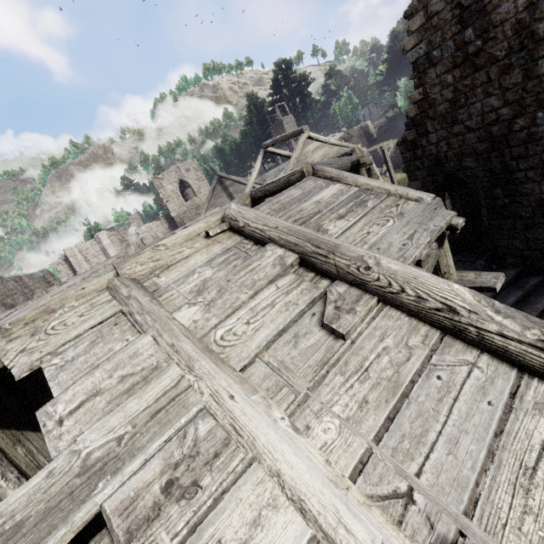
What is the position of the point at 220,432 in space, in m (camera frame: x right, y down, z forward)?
(-0.44, 1.36, 2.30)

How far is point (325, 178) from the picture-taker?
19.0 feet

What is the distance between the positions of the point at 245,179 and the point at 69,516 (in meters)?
29.9

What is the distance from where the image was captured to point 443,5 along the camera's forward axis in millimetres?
8266

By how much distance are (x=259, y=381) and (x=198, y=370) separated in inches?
23.6

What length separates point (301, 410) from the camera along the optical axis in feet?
7.63

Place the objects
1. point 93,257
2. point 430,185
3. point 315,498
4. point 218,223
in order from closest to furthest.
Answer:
1. point 315,498
2. point 218,223
3. point 430,185
4. point 93,257

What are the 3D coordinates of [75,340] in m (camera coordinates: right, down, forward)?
(-2.30, 0.80, 3.18)

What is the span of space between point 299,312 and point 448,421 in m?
1.61

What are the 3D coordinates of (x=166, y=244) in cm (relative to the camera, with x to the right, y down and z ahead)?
(-163, -43, 420)

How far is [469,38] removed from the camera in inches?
321

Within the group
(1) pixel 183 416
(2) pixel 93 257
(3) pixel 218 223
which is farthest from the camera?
(2) pixel 93 257

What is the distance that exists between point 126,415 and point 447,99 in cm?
1255

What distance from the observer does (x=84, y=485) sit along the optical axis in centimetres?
211

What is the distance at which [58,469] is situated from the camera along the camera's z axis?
221cm

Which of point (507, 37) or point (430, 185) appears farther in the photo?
point (430, 185)

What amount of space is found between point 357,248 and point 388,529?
101 inches

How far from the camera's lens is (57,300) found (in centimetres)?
346

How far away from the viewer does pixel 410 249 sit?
374 centimetres

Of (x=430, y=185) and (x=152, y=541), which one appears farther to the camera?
(x=430, y=185)

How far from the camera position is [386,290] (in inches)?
120

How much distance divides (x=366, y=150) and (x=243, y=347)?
65.5ft

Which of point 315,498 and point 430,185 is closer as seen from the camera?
point 315,498
